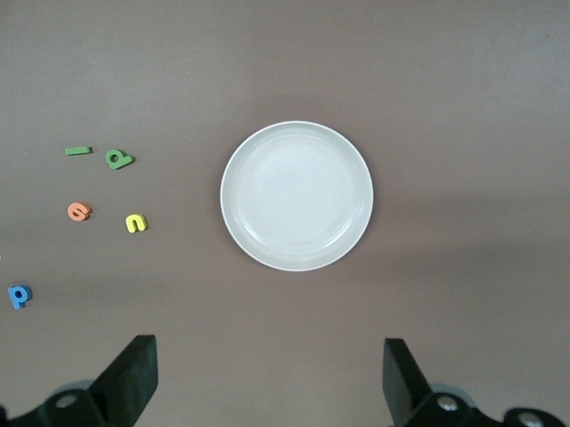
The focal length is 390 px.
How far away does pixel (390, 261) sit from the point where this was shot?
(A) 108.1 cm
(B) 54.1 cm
(B) 54.1 cm
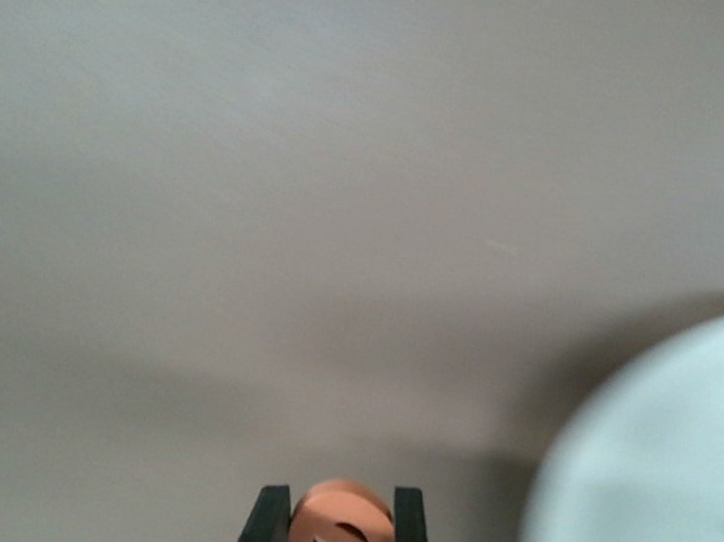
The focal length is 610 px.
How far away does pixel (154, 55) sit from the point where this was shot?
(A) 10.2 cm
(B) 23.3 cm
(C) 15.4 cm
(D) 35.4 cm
(B) 23.3 cm
